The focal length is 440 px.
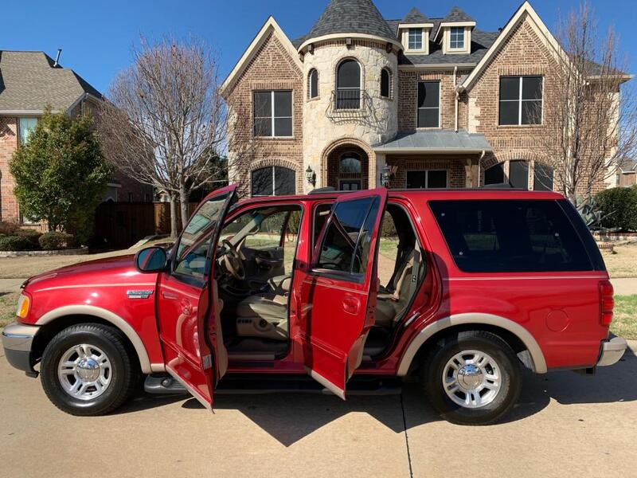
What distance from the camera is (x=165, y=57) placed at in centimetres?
1559

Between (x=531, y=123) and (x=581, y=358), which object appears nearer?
(x=581, y=358)

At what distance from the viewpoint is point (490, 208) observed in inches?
138

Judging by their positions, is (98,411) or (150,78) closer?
(98,411)

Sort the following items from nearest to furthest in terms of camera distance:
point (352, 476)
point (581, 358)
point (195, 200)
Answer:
point (352, 476) < point (581, 358) < point (195, 200)

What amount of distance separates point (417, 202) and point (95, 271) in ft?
8.57

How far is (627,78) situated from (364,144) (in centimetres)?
885

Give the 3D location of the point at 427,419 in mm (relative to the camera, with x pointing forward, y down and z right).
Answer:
(3508, 1422, 857)

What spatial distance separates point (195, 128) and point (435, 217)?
48.1 ft

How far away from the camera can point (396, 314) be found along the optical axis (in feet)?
12.6

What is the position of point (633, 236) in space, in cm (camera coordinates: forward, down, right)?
(1683, -11, 1191)

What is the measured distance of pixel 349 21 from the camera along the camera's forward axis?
16.9 m

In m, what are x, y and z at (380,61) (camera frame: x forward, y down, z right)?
(17.05, -6.79, 2.36)

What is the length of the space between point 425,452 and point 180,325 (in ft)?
6.20

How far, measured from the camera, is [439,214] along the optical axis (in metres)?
3.50

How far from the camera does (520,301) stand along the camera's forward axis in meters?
3.28

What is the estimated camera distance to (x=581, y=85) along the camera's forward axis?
46.3ft

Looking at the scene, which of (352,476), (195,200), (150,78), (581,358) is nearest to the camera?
(352,476)

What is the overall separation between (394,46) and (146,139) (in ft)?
33.3

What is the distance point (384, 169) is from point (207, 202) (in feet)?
46.3

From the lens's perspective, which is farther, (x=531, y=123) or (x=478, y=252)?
(x=531, y=123)

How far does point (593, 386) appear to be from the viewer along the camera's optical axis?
418 cm

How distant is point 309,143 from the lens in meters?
17.8
